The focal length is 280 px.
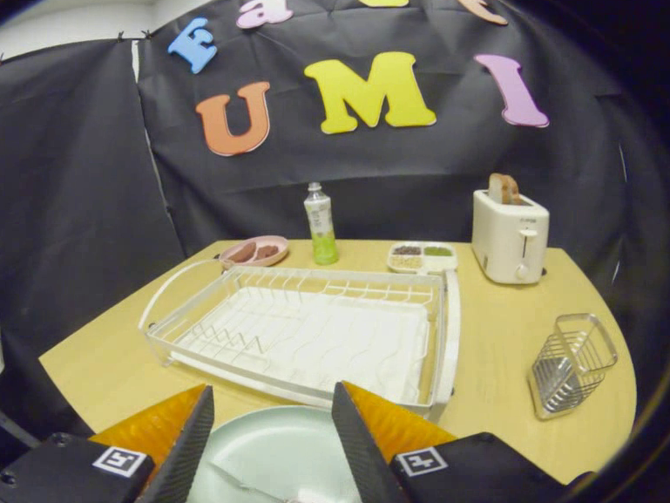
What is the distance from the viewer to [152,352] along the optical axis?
32.6 cm

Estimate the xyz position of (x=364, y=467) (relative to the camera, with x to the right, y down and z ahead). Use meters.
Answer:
(0.016, 0.086, 0.070)

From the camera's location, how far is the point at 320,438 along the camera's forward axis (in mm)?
203

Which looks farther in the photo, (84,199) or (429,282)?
(84,199)

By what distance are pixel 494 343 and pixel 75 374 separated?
66.2 centimetres

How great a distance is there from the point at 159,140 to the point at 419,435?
1.210m

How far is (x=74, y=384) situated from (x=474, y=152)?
1.054 metres

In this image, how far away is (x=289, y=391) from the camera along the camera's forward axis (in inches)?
9.84

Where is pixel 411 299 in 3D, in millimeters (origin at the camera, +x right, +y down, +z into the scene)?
(137, 92, 475)

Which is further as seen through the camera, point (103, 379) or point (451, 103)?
point (451, 103)

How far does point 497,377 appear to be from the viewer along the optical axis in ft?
0.890

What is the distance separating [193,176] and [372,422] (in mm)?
1048

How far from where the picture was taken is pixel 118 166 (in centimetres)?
73.4

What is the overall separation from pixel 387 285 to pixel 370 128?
505 millimetres

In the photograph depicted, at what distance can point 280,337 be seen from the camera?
1.262 ft

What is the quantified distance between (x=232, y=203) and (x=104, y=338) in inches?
26.20

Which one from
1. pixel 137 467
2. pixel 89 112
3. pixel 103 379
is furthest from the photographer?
pixel 89 112

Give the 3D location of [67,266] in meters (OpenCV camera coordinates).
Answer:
(-0.836, 0.025, 0.585)

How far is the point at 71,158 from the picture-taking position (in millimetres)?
553

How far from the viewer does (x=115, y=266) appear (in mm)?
760

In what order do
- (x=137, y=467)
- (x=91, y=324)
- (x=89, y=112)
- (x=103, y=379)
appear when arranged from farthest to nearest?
(x=89, y=112) → (x=91, y=324) → (x=103, y=379) → (x=137, y=467)

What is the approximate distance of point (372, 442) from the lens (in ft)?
0.256
